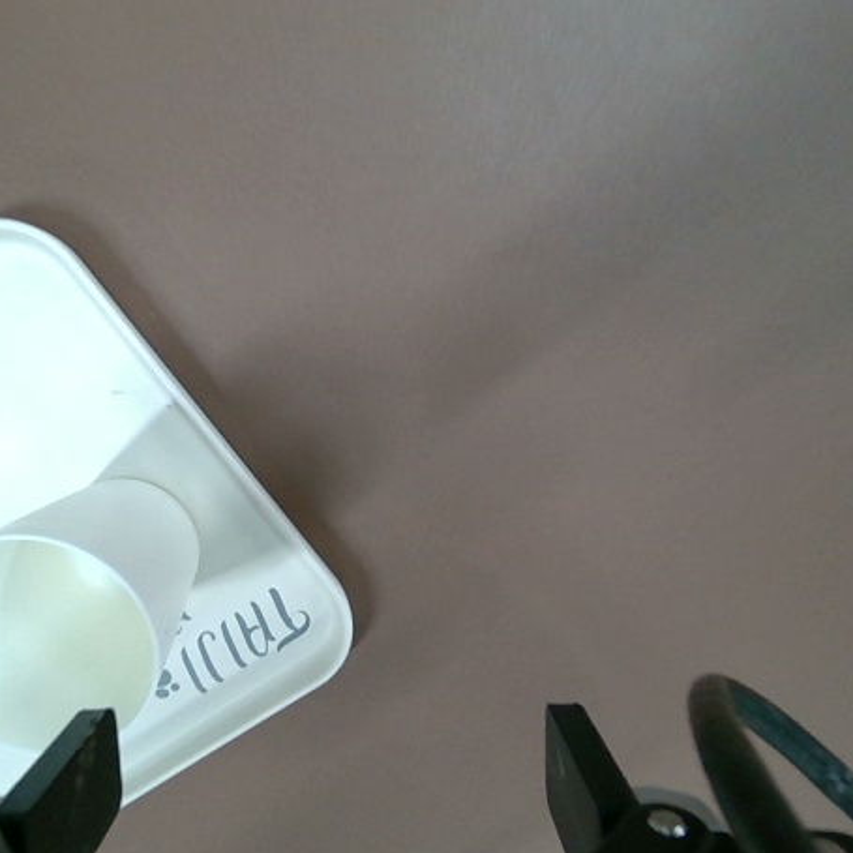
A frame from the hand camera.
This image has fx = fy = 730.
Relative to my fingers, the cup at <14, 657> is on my left.
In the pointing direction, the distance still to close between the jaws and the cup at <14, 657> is 8.0 centimetres.
